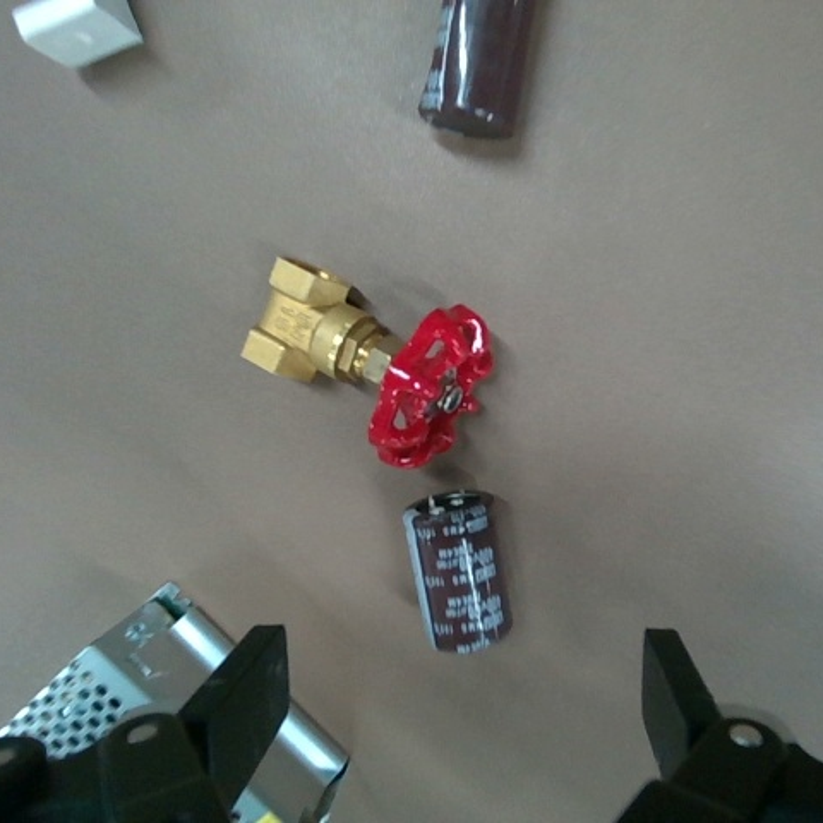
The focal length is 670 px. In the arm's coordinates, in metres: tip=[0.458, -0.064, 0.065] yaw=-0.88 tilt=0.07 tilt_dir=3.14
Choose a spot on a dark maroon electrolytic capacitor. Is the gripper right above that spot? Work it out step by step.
Dark maroon electrolytic capacitor: at (456, 573)
Where the gripper would land: (481, 591)
Gap right in the image ≈ -0.008 m
Gap up in the image ≈ 0.006 m
Image right, in the arm's axes = (cos(yaw), sin(yaw)) = (cos(-0.88), sin(-0.88)) = (0.637, -0.771)
Image up, in the arm's axes = (-sin(yaw), cos(yaw)) = (0.771, 0.637)
Move = gap right × image right + gap up × image up = -0.008 × (0.637, -0.771) + 0.006 × (0.771, 0.637) = (0.000, 0.010) m
New position = tip + move = (0.458, -0.064) + (0.000, 0.010) = (0.458, -0.054) m
Length of the move = √(0.000² + 0.010²) = 0.010 m
Lined up (within 0.02 m)? 0.010 < 0.02, so yes
